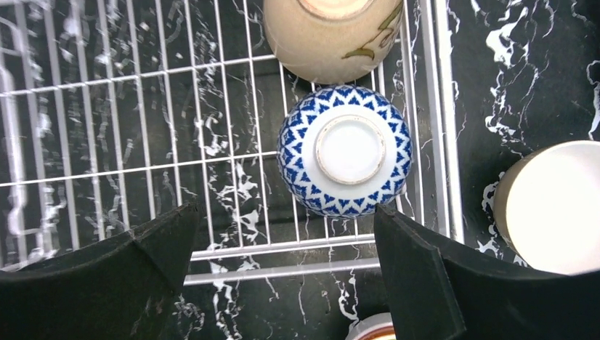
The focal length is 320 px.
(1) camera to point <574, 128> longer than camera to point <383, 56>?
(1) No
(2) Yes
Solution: 2
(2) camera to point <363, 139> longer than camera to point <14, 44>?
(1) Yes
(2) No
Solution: 2
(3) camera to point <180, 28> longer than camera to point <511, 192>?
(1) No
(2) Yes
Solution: 2
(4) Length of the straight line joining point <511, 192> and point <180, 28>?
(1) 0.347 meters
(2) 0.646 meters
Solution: 1
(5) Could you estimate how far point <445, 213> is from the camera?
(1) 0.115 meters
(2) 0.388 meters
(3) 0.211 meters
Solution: 3
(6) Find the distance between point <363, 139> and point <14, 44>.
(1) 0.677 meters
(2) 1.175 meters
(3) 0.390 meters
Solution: 3
